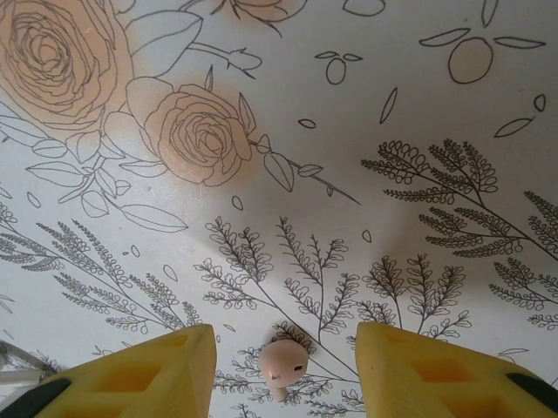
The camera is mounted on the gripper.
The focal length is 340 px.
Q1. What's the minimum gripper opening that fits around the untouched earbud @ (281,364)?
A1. 1.7 centimeters

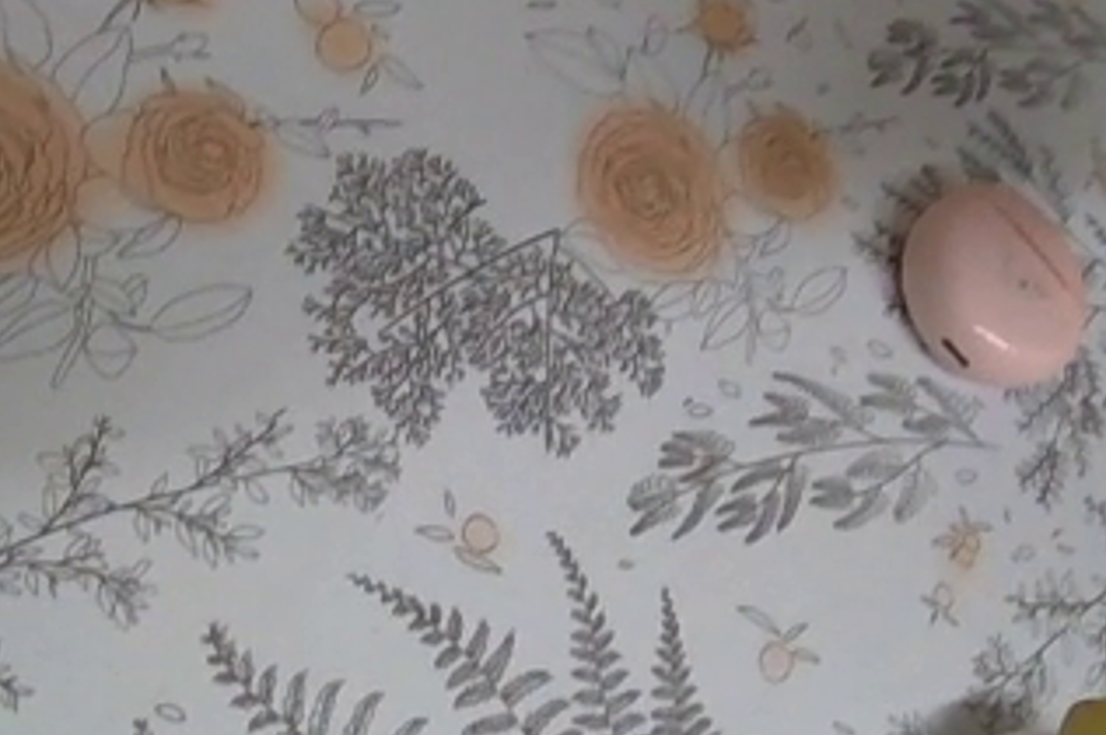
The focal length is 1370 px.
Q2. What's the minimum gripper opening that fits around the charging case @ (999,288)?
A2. 4.9 centimeters

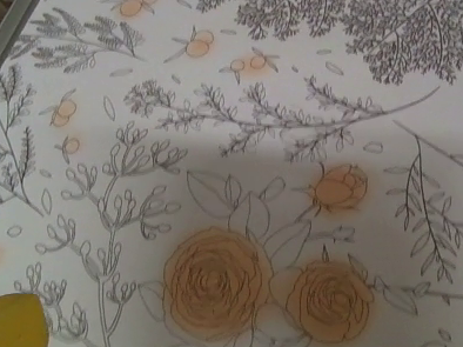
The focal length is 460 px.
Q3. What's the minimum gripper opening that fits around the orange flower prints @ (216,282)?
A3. 3.7 centimeters

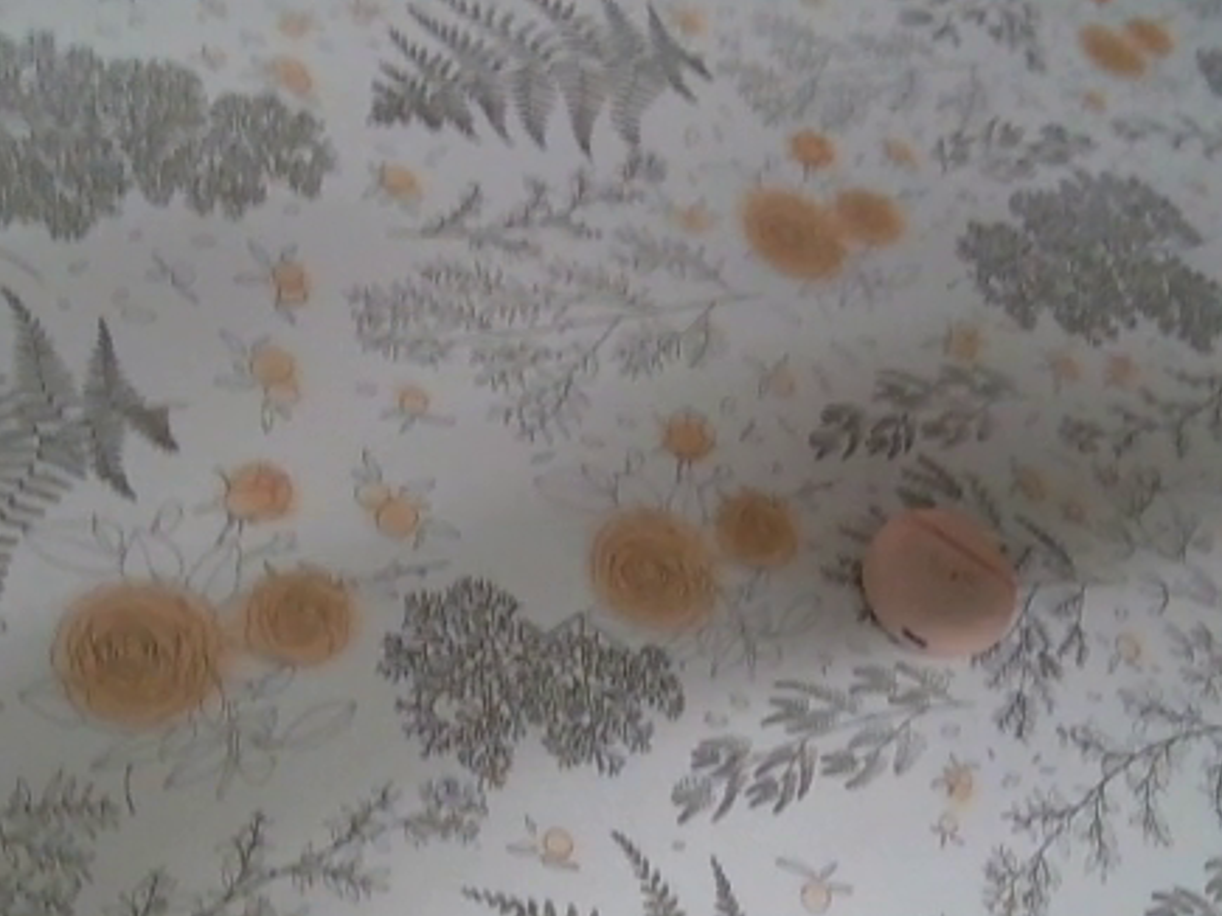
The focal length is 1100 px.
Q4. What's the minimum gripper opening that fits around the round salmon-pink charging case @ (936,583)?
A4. 4.9 centimeters

